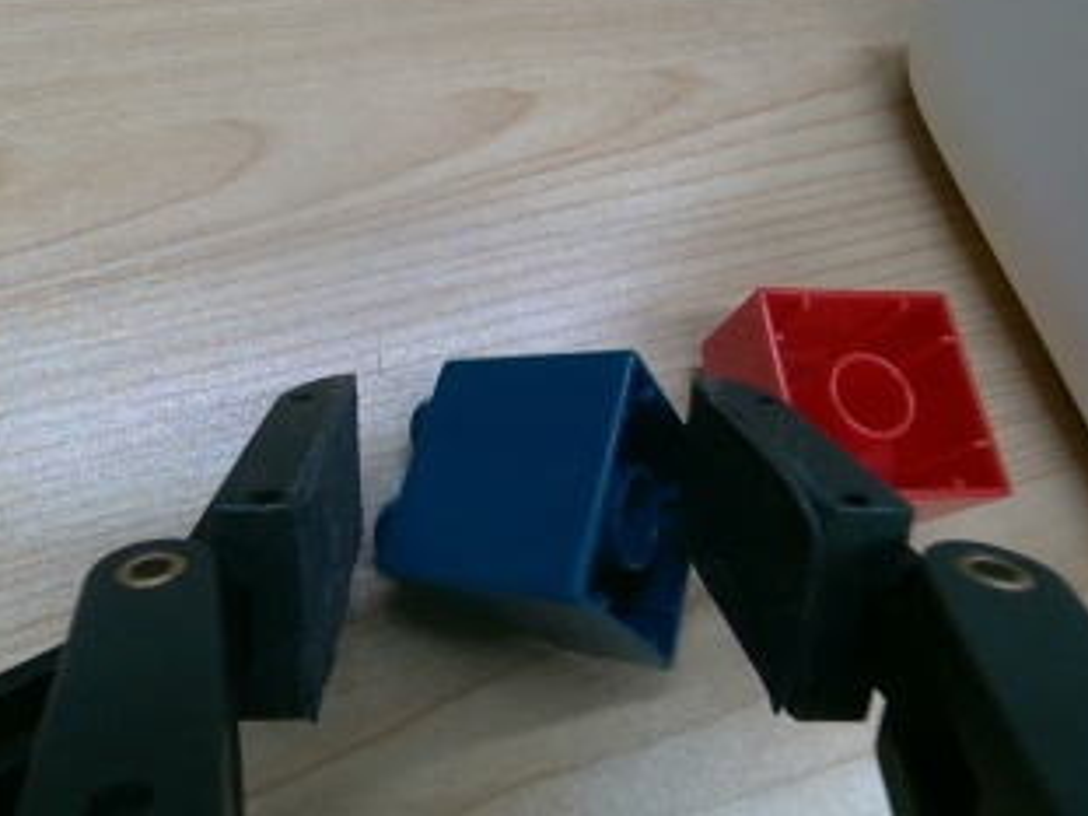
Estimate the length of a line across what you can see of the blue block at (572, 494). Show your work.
Actual span ≈ 3.3 cm
Edges: (410, 462), (677, 516)
Span in the image = √((677 - 410)² + (516 - 462)²) = 272 px
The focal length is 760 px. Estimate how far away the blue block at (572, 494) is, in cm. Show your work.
Depth = focal length · actual span / span in the image = 760 · 3.3 / 272 = 9.2 cm
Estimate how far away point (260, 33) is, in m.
0.140
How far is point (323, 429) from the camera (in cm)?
8.1
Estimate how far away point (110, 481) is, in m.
0.107
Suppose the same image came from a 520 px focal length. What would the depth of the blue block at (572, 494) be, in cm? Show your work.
Depth = focal length · actual span / span in the image = 520 · 3.3 / 272 = 6.3 cm
